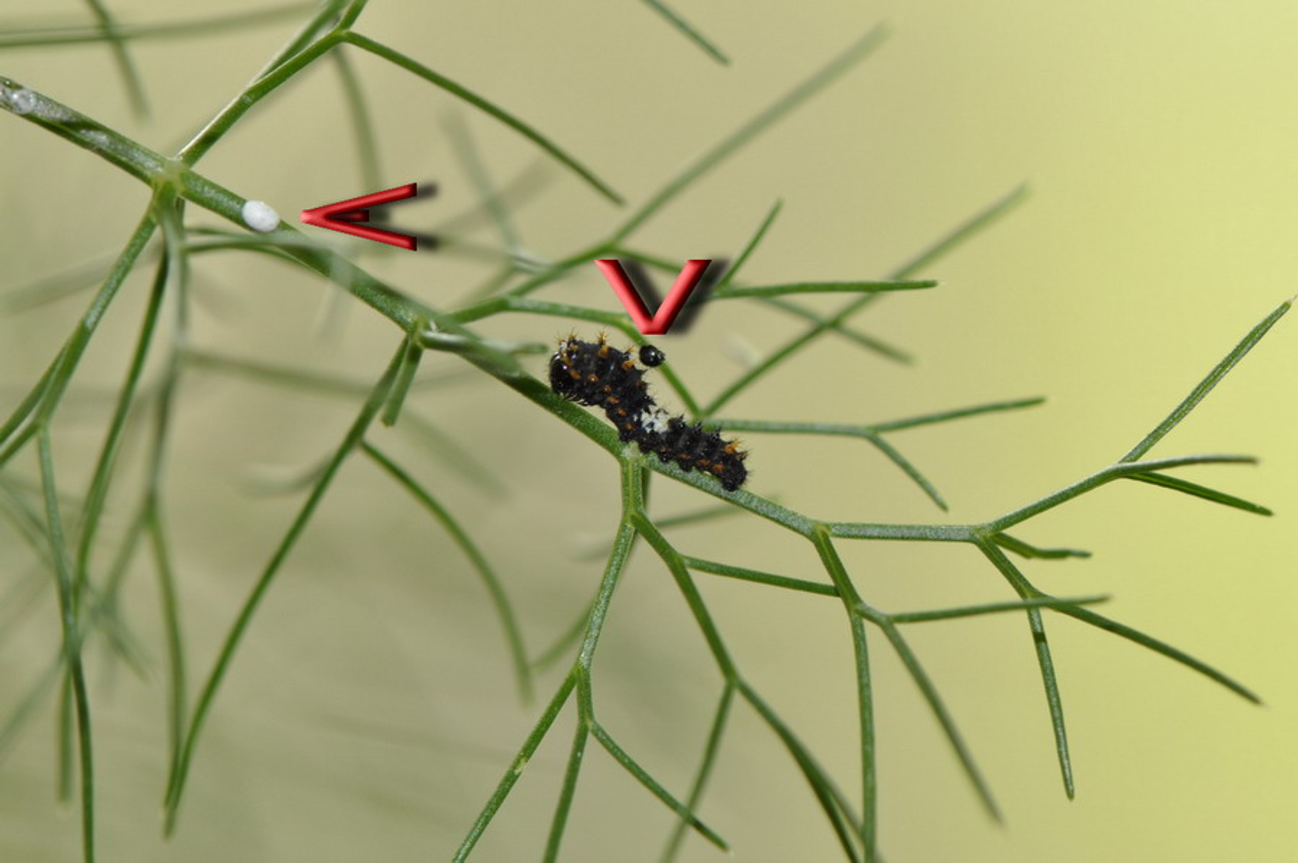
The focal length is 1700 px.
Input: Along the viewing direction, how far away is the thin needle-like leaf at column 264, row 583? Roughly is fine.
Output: The thin needle-like leaf at column 264, row 583 appears at a camera distance of 52mm.
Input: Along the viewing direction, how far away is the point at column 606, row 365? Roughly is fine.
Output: The point at column 606, row 365 appears at a camera distance of 57mm.
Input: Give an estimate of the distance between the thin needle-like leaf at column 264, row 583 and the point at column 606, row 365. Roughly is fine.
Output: In the real scene, the thin needle-like leaf at column 264, row 583 and the point at column 606, row 365 are separated by 13mm, point to point.
